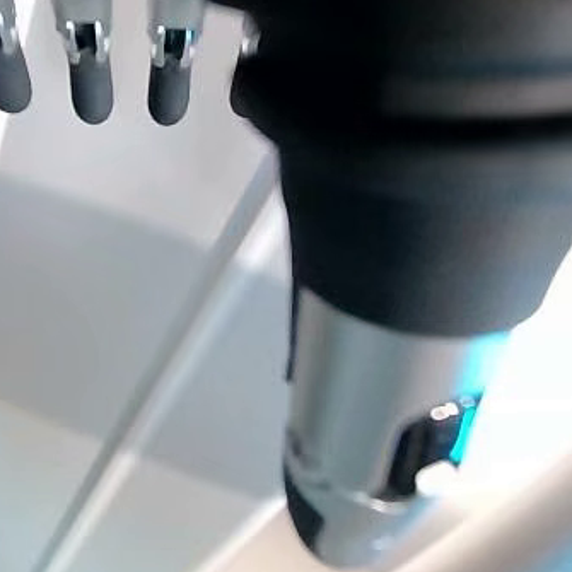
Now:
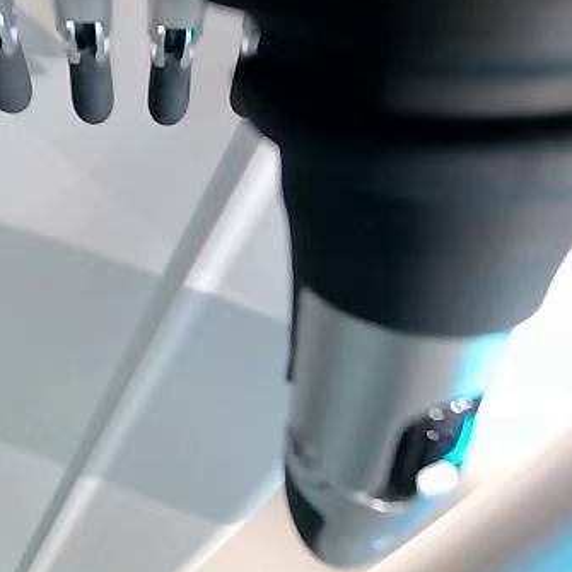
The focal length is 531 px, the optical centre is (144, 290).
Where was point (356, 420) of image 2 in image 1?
on the gripper
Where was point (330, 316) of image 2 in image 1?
on the gripper
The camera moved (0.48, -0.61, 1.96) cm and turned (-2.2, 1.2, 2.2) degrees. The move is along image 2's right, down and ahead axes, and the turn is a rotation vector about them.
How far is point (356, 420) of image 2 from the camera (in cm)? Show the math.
In image 1: it moves with the camera, so can't triangulate
Depth ≈ 7.5 cm
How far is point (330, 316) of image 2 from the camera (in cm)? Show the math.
In image 1: it moves with the camera, so can't triangulate
Depth ≈ 6.9 cm
